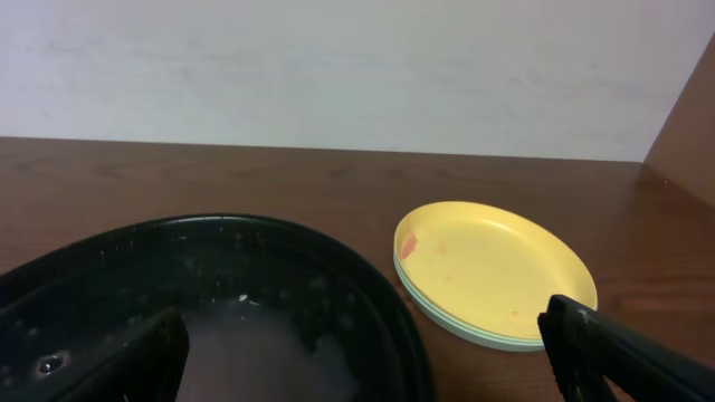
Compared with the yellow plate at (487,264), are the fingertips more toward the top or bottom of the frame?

The fingertips are closer to the bottom edge than the yellow plate at (487,264).

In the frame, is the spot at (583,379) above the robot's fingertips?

No.

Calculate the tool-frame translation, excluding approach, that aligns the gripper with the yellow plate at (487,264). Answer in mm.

Shift 133 millimeters to the right and 140 millimeters down.

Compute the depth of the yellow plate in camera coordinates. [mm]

Estimated at 366 millimeters.

